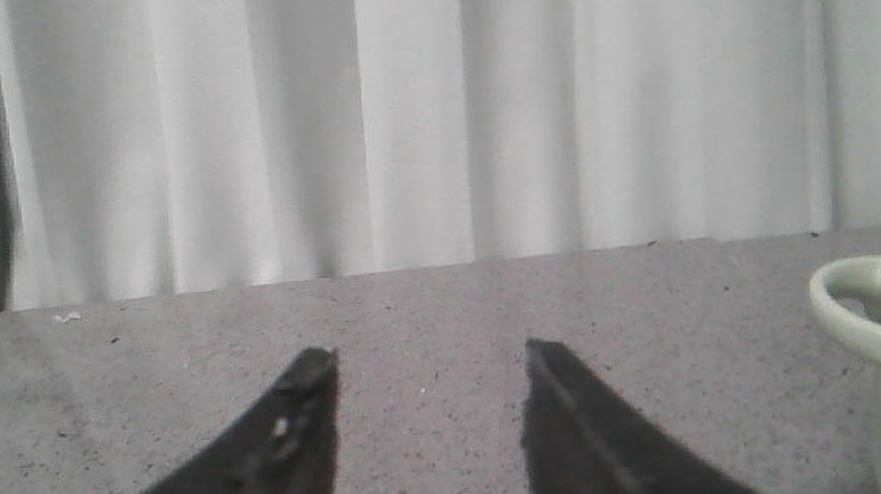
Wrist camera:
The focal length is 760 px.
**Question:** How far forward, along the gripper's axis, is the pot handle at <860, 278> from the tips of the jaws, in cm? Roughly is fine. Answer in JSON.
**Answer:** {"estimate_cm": 15}

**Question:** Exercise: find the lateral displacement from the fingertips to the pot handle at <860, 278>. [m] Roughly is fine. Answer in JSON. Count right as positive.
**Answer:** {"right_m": 0.16}

